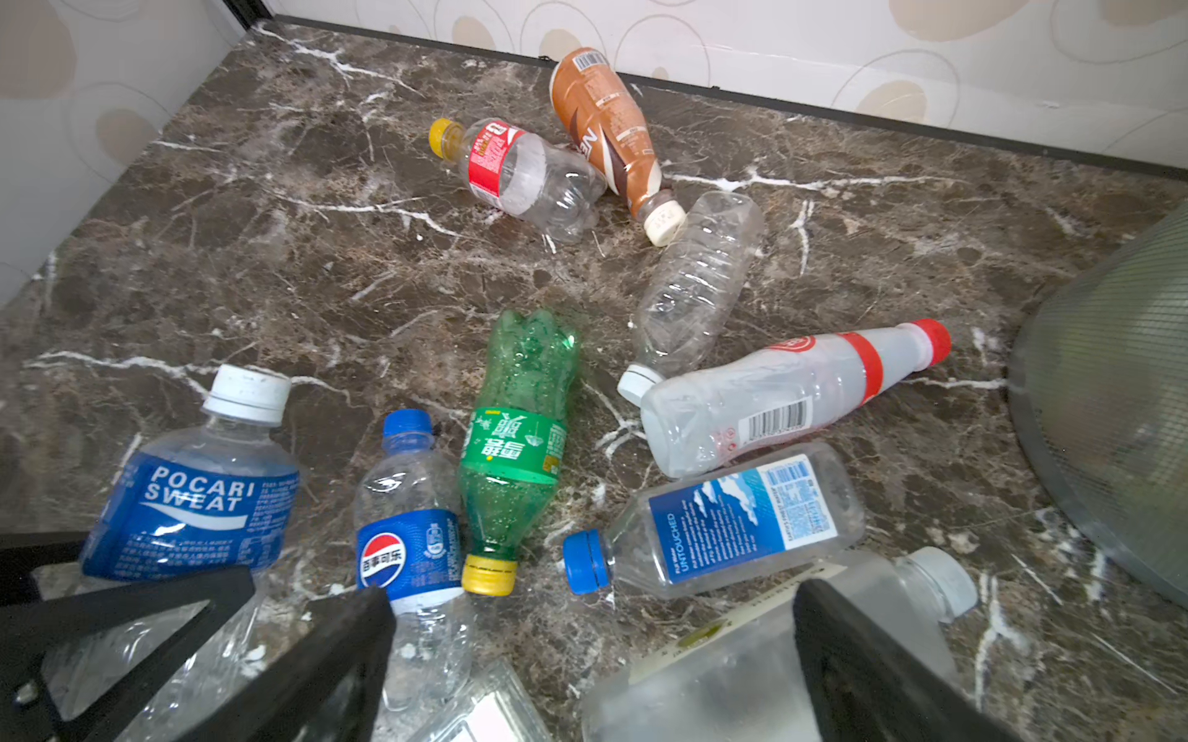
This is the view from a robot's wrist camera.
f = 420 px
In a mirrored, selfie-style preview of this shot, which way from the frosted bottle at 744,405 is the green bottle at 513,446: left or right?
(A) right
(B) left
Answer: A
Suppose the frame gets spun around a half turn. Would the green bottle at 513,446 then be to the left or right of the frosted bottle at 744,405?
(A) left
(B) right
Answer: B
